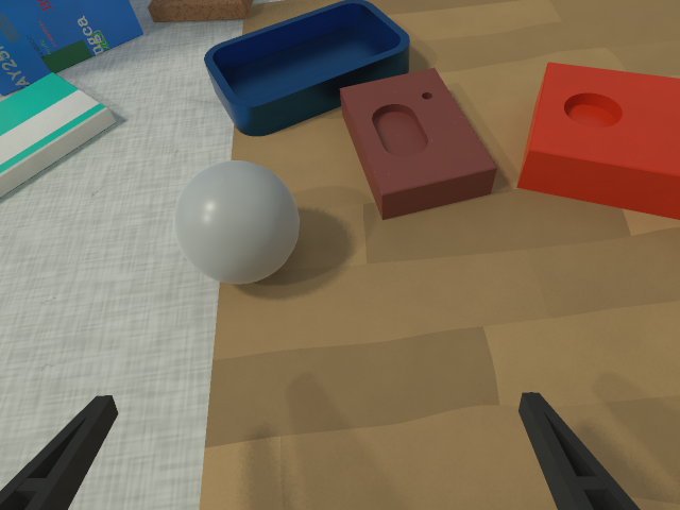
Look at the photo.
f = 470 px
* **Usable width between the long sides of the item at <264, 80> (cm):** 5.1
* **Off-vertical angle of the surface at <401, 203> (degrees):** 0
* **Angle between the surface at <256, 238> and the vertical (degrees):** 27
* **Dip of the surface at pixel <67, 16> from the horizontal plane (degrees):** 90
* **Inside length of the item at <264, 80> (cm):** 8.7
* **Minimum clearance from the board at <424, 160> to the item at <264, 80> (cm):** 0.6
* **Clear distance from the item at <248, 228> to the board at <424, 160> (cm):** 3.2
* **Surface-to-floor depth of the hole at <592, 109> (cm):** 0.6
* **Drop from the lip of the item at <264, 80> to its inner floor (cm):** 1.3
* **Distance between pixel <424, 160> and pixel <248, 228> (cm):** 7.8
